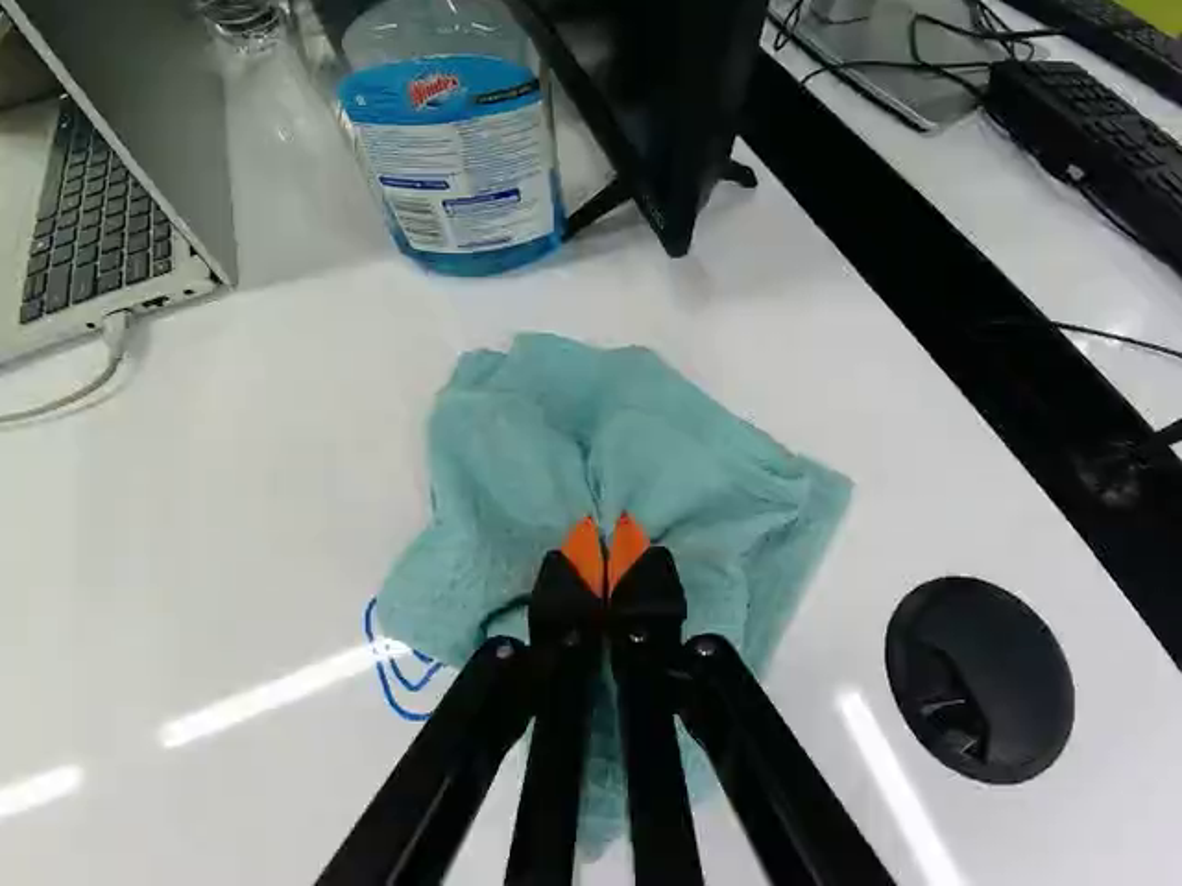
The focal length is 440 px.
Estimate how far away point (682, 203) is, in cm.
22.5
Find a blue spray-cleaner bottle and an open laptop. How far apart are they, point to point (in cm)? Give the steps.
Blue spray-cleaner bottle: pixel (453, 167), depth ≈ 22.7 cm
Open laptop: pixel (111, 205), depth ≈ 30.3 cm
Gap in the image plane ≈ 27.8 cm
Depth gap = 30.3 - 22.7 = 7.6 cm
Total distance = √(gap in the image plane² + depth gap²) = √(27.8² + 7.6²) = 28.8 cm
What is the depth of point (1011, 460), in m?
0.246
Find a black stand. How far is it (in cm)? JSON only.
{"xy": [647, 111], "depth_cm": 21.8}
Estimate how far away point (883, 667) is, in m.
0.205
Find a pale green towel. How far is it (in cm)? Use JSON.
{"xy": [527, 445], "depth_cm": 22.4}
